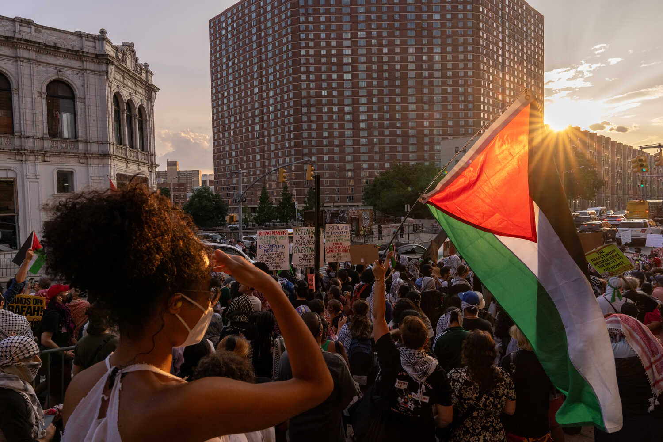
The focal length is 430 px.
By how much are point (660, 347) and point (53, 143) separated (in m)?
27.6

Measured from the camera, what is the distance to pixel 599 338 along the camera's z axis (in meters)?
2.84

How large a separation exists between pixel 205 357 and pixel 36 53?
26843 mm

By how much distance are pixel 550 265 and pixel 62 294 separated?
22.5 ft

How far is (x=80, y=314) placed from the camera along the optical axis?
671 centimetres

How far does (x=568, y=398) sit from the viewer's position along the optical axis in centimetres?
296

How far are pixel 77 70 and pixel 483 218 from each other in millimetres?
27009

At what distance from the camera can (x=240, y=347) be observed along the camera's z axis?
12.0 ft

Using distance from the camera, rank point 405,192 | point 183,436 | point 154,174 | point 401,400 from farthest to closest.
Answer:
point 405,192
point 154,174
point 401,400
point 183,436

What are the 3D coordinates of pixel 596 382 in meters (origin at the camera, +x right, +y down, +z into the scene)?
(1.72, 1.05, 2.79)

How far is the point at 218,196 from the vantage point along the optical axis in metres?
62.6

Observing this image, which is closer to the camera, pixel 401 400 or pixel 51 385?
pixel 401 400

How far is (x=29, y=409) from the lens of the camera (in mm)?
3008

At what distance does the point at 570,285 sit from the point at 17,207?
26.8 metres

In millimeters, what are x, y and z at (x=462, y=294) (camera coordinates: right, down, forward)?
(1676, 938, 5465)

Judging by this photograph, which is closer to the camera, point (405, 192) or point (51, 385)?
point (51, 385)

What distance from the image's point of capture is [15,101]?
22.5m

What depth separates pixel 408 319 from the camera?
3445 millimetres

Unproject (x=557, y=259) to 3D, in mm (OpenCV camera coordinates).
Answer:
(1708, 293, 3246)

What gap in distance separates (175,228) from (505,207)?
3.01 m

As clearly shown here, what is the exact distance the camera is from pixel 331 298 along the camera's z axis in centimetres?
737

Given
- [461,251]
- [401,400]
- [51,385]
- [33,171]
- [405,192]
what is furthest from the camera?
[405,192]

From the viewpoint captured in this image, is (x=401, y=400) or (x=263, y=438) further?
(x=401, y=400)
